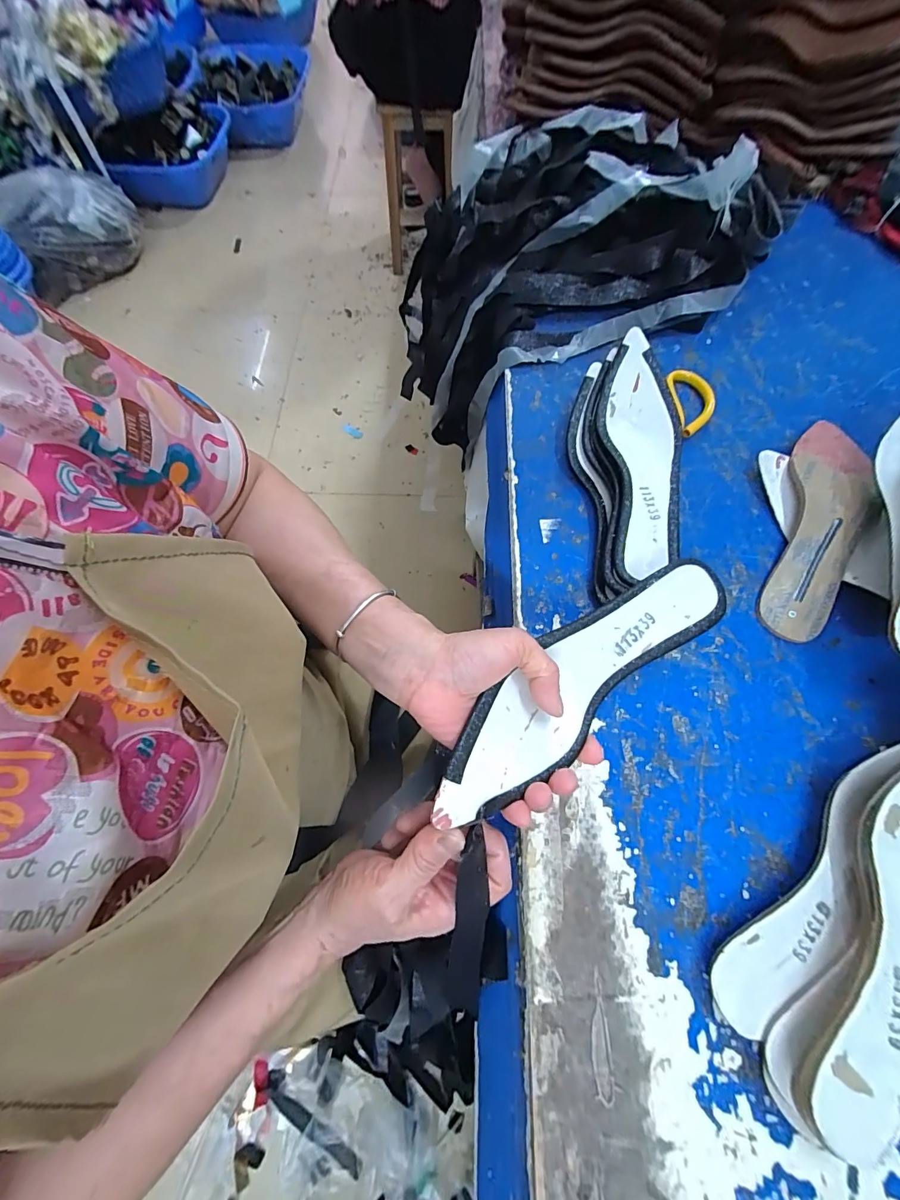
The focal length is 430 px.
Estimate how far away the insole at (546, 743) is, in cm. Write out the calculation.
Edges: (435, 817), (703, 565)
Physical span ≈ 24.7 cm
Span in the image = sqrt((703 - 435)^2 + (817 - 565)^2) = 368 px
Depth = focal length * physical span / span in the image = 430 * 24.7 / 368 = 28.9 cm
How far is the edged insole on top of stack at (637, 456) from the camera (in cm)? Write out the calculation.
Edges: (628, 332), (658, 571)
Physical span ≈ 22.0 cm
Span in the image = sqrt((658 - 628)^2 + (571 - 332)^2) = 241 px
Depth = focal length * physical span / span in the image = 430 * 22.0 / 241 = 39.3 cm
